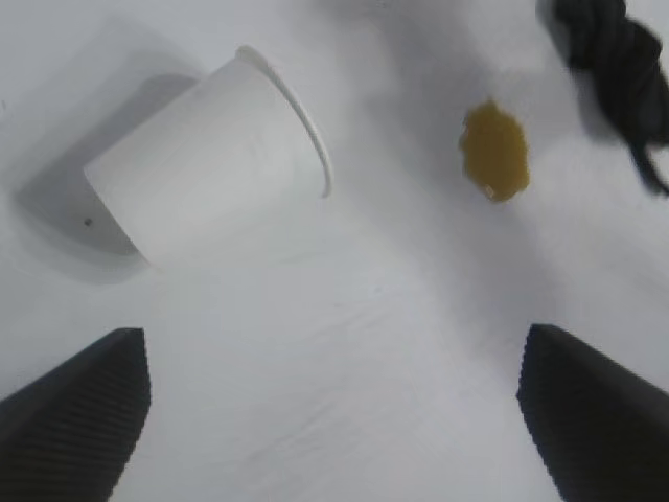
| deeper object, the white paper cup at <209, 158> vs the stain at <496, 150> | stain |
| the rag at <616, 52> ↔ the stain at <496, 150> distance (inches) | 3 |
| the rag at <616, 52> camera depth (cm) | 29 |
